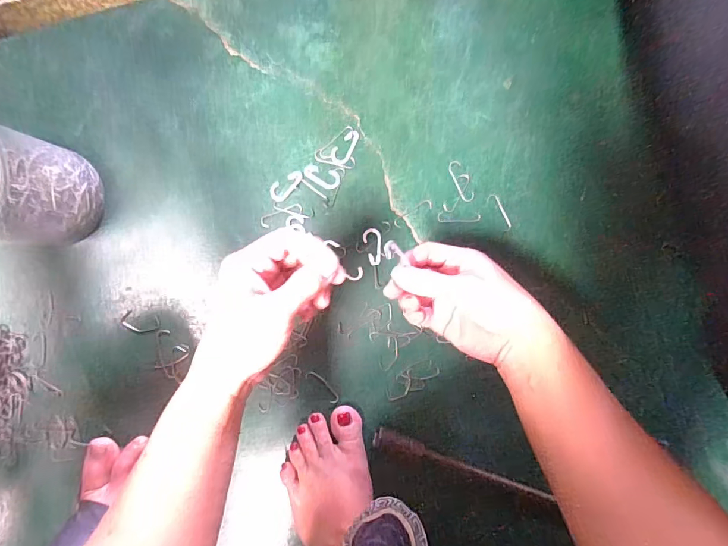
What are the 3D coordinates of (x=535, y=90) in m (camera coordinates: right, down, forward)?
(0.173, -0.184, 0.429)

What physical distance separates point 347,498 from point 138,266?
0.31 meters

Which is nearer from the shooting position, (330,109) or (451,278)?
(451,278)

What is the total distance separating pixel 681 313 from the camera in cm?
37.5

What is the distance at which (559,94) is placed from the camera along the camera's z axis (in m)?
0.43

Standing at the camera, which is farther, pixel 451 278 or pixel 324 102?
pixel 324 102

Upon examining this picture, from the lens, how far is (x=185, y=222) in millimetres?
434

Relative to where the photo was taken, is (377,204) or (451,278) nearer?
(451,278)

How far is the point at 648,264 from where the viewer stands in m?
0.40

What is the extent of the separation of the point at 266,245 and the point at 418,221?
194mm

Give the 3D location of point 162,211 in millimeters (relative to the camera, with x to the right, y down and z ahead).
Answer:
(-205, -63, 433)

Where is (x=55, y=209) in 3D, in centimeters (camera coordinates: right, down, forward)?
(-28.7, -5.9, 39.6)

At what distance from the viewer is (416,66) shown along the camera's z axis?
0.43m

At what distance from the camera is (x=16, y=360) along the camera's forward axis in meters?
0.43

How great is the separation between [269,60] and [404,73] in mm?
136

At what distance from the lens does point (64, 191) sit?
15.56 inches

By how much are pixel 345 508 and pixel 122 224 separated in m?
0.36

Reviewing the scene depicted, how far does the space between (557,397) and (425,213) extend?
0.716 ft

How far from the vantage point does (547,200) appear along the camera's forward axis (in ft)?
1.42

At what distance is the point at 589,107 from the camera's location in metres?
0.41

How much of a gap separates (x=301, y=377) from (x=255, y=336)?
179mm
